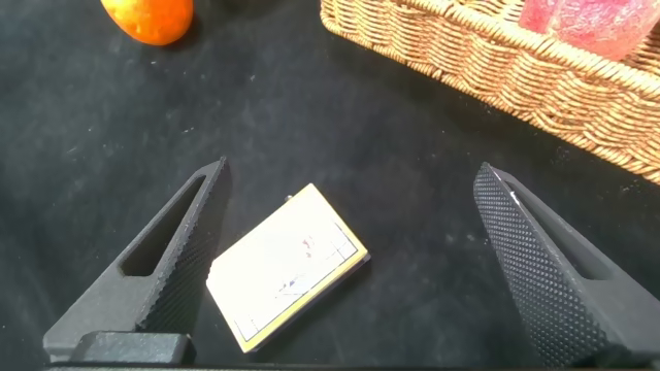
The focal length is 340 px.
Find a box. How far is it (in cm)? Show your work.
Pixel: (289, 262)
Edge pixels: (222, 314), (340, 218)
Span in pixels = √((340 − 222)² + (314 − 218)²) = 152 px
Physical span ≈ 9.7 cm
Depth = focal length × physical span ÷ span in pixels = 340 × 9.7 ÷ 152 = 21.7 cm
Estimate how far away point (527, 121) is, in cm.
22.7
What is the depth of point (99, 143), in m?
0.312
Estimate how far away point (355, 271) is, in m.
0.218
